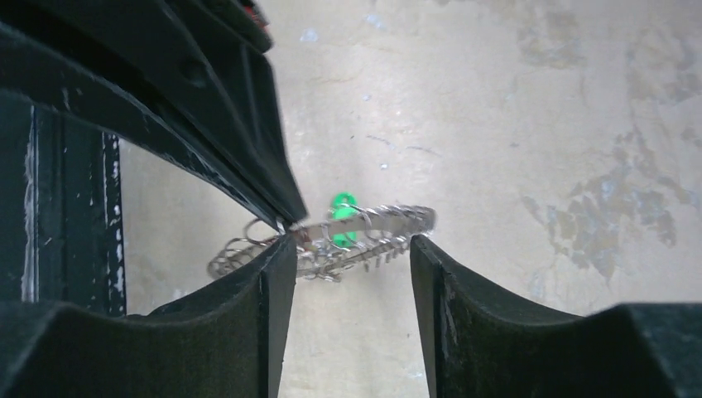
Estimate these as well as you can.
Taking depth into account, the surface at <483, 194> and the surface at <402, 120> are 10.6 cm apart.
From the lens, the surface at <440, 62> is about 36.9 cm away.
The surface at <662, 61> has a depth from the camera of 41.2 cm.
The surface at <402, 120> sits 35.0 cm from the camera.
